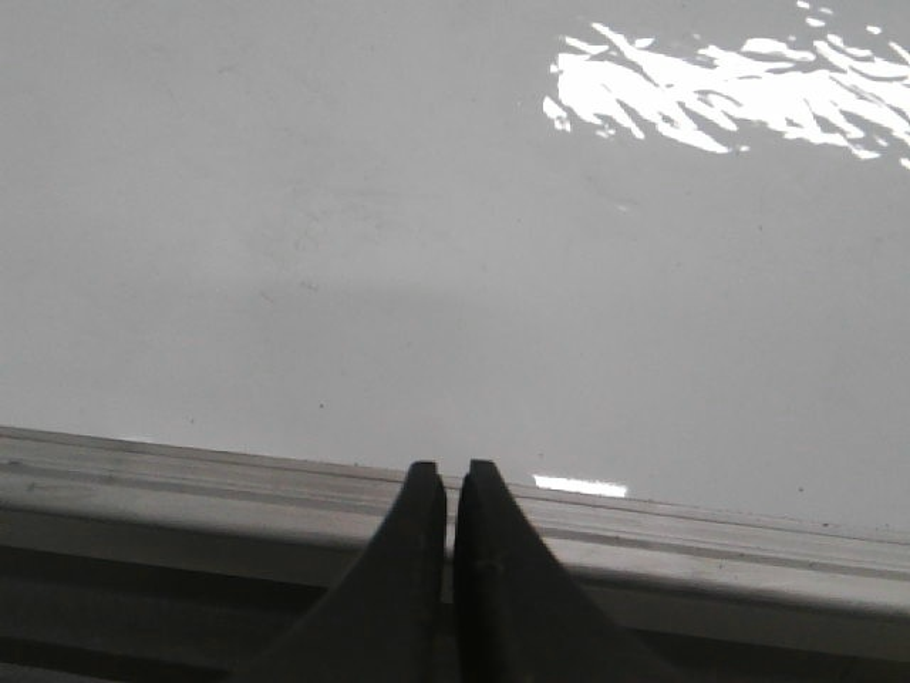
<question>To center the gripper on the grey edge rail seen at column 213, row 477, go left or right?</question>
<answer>left</answer>
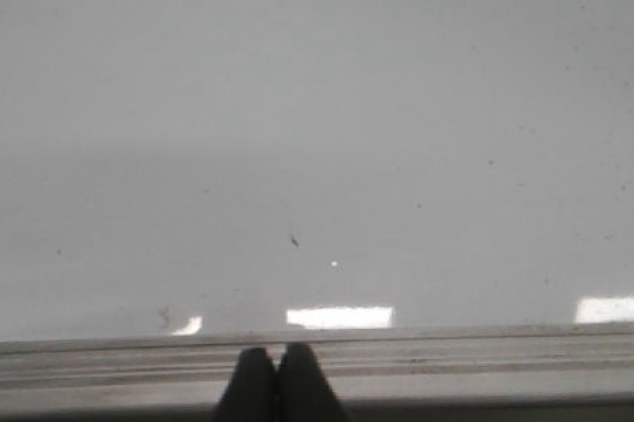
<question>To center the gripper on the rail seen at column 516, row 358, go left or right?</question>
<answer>right</answer>
